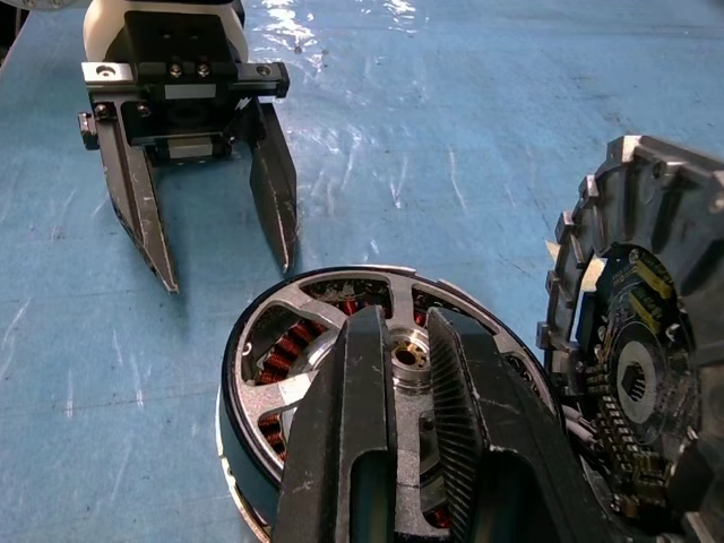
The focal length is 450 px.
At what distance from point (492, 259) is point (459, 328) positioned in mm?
120

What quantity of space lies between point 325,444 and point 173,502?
3.85 inches

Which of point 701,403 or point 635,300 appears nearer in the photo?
point 701,403

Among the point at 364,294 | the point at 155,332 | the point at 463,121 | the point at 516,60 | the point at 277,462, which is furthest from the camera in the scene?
the point at 516,60

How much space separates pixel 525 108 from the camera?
0.897 ft

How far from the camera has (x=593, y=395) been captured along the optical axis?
10.9 centimetres

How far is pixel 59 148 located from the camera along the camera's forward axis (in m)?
0.211

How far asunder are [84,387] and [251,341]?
3.20 inches

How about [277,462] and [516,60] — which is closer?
[277,462]

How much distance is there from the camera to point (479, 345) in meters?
0.081

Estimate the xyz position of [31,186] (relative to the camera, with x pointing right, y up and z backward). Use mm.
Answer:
(-142, 39, -196)

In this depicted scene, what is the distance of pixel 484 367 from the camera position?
7.5 centimetres

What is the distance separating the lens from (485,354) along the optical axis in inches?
3.11

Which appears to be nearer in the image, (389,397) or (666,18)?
(389,397)

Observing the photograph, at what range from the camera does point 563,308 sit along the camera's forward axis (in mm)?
124

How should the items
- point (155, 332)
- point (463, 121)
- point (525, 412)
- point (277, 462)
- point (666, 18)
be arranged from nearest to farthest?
point (525, 412), point (277, 462), point (155, 332), point (463, 121), point (666, 18)

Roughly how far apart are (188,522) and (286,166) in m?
0.129

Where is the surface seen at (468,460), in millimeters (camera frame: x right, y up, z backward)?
(17, -27, -64)

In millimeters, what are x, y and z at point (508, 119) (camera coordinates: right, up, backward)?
(92, 92, -264)

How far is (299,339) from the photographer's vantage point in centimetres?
11.4

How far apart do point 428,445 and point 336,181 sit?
15.1 cm

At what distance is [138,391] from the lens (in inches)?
5.94

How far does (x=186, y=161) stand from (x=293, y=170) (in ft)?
0.185
